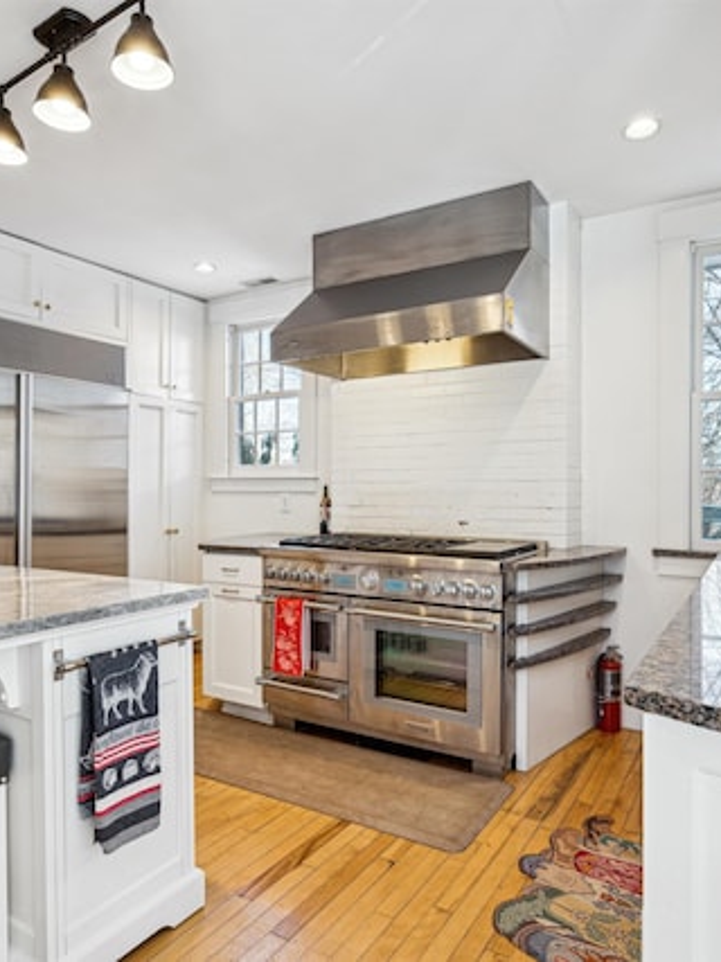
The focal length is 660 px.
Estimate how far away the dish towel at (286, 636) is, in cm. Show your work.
Edge pixels: (290, 597), (288, 677)
True size ≈ 39.1 cm
Apparent size = √((290 - 288)² + (677 - 597)²) = 80 px
Depth = focal length × true size / apparent size = 660 × 39.1 / 80 = 322.6 cm
